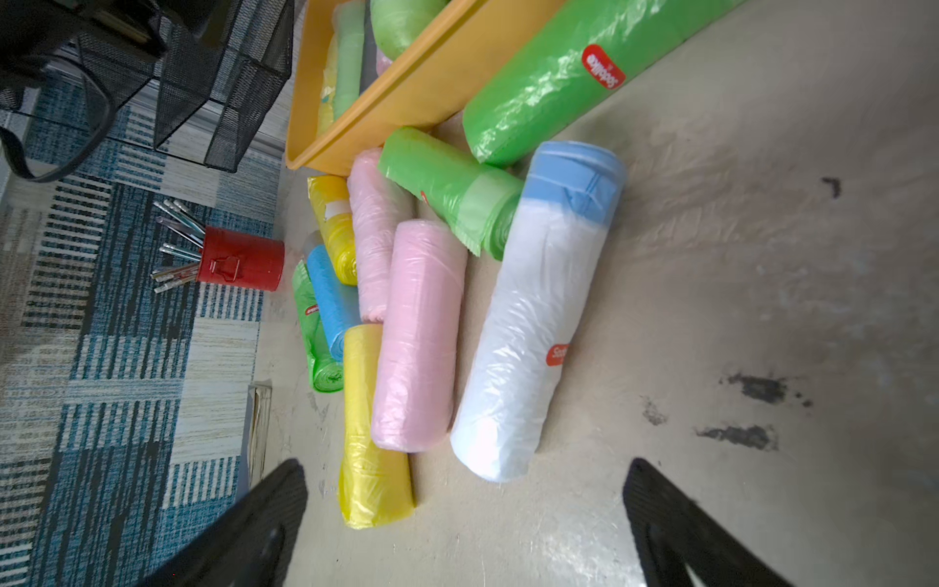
Input: If this picture were rotated 180 degrees, would the pink roll near 412,410 end up to the right or left of the green roll near 601,39? Return JSON.
Output: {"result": "right"}
Input: Someone behind the camera is looking at the pink roll near 412,410. Which way should they turn their head to see the green roll near 601,39, left or right? Return JSON.
Output: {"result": "right"}
Input: Suppose the green roll near 601,39 and the yellow roll near 376,500 were aligned directly in front of the lens, one behind the other. Which would hide the other, the yellow roll near 376,500 or the green roll near 601,39? Return JSON.
Output: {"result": "the green roll"}
